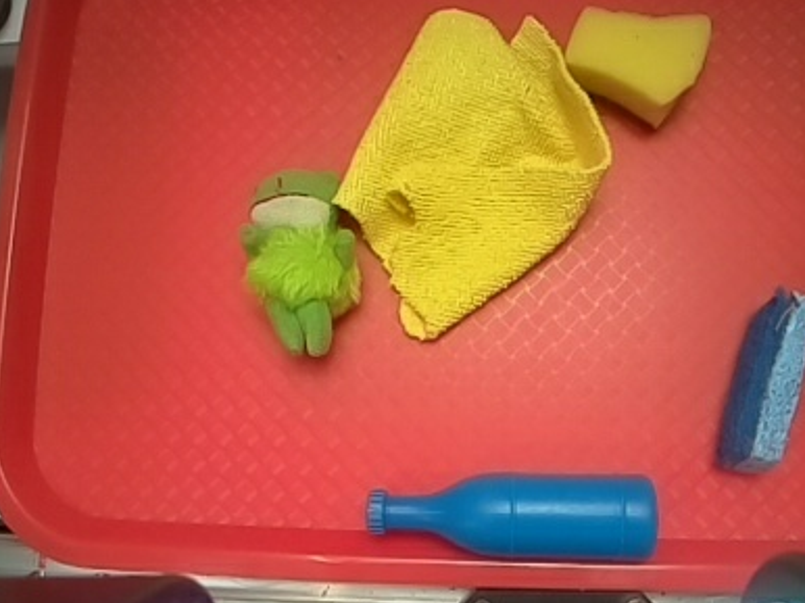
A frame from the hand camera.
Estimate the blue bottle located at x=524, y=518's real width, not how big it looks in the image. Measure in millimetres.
~31 millimetres
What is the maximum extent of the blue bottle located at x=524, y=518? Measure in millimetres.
~113 millimetres
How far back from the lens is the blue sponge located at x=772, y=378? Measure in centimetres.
~26.3 centimetres
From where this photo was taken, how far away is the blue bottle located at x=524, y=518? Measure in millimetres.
~263 millimetres
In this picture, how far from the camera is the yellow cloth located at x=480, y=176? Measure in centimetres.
~29.4 centimetres
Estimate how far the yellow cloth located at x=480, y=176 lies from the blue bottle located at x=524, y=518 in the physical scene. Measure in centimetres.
~14.4 centimetres
